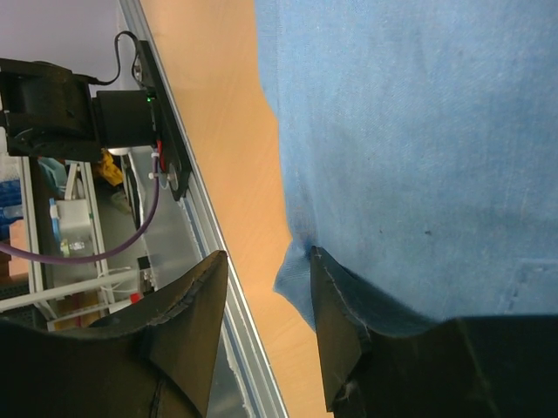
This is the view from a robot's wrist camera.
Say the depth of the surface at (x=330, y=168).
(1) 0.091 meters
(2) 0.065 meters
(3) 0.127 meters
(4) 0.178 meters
(3) 0.127 meters
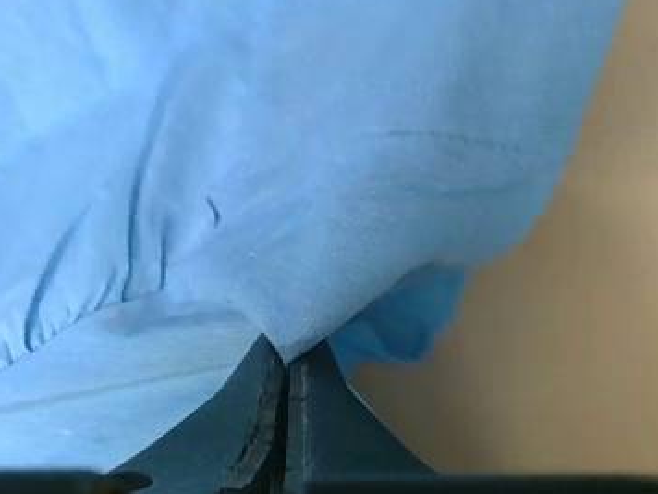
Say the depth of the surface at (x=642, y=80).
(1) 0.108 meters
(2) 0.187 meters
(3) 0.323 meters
(2) 0.187 meters
